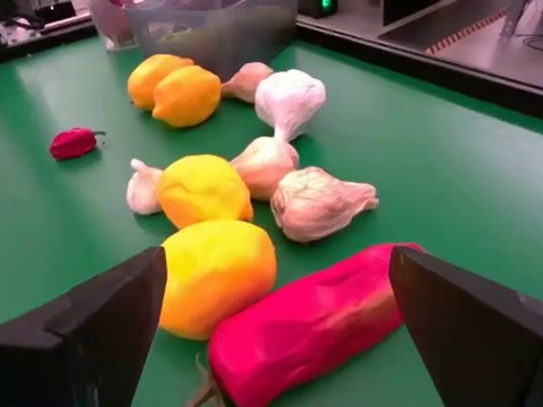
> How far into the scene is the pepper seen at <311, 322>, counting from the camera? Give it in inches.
6.3 inches
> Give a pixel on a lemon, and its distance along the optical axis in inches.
<215, 271>, 6.4 inches
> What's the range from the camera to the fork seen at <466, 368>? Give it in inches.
The camera can't see the fork from here.
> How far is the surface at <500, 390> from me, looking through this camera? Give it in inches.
2.9 inches
